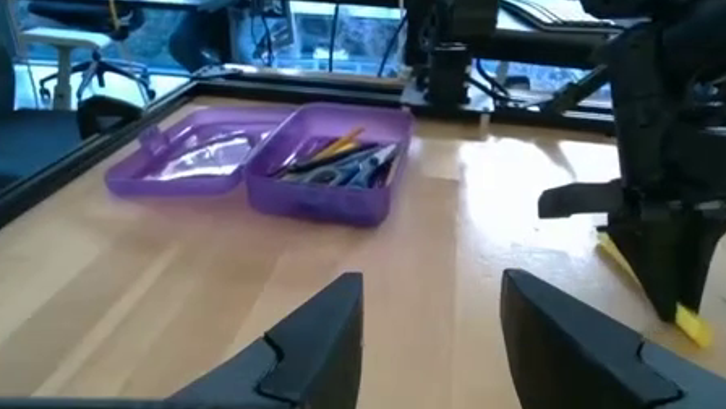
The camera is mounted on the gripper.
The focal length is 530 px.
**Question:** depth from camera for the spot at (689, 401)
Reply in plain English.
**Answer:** From where the picture was taken, the spot at (689, 401) is about 5.6 cm away.

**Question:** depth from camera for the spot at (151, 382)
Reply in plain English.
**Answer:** From where the picture was taken, the spot at (151, 382) is about 30.7 cm away.

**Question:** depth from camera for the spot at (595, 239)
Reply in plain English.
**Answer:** From where the picture was taken, the spot at (595, 239) is about 46.6 cm away.

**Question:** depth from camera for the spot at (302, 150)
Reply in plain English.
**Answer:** From where the picture was taken, the spot at (302, 150) is about 60.8 cm away.

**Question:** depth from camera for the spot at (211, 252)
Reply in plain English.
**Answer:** From where the picture was taken, the spot at (211, 252) is about 42.7 cm away.

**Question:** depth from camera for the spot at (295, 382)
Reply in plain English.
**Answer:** From where the picture was taken, the spot at (295, 382) is about 6.2 cm away.

